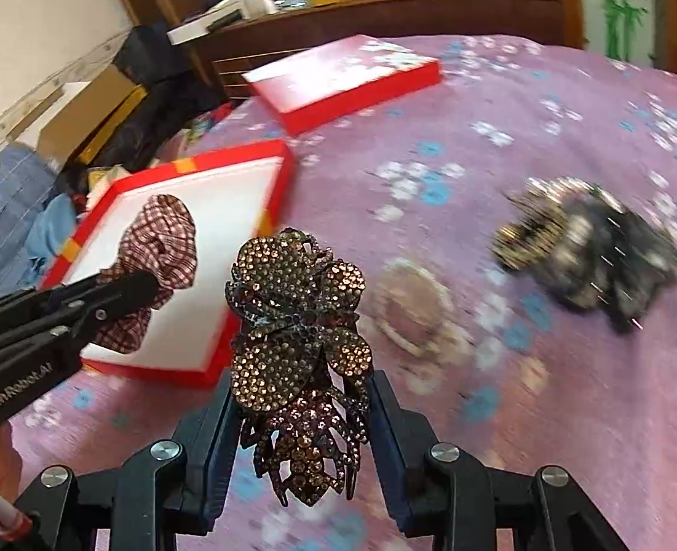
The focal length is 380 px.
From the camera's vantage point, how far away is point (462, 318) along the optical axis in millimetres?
229

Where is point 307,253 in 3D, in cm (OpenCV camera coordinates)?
(-0.9, -0.7, 11.5)

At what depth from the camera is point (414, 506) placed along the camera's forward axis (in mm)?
65

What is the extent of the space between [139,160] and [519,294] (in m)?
1.088

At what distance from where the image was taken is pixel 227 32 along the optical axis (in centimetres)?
95.4

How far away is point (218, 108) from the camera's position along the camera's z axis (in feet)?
3.654

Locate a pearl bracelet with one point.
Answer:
(412, 313)

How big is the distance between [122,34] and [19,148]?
75.0 cm

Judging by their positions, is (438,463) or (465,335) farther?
(465,335)

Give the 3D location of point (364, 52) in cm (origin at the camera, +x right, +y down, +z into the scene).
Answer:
(4.8, -34.2, 51.0)

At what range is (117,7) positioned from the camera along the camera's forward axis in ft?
3.825

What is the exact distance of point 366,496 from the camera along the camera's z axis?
171 millimetres

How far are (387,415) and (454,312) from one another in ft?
0.518

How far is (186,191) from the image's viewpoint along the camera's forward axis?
40.4 centimetres

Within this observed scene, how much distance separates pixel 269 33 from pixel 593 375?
1060 millimetres

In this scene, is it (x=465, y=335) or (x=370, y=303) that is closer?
(x=465, y=335)

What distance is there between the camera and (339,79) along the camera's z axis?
452 mm

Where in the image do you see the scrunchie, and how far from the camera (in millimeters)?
[160,239], 189 millimeters

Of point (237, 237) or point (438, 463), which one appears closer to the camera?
point (438, 463)

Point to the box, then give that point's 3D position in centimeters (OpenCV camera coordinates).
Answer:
(271, 202), at (-5.8, -6.4, 32.1)
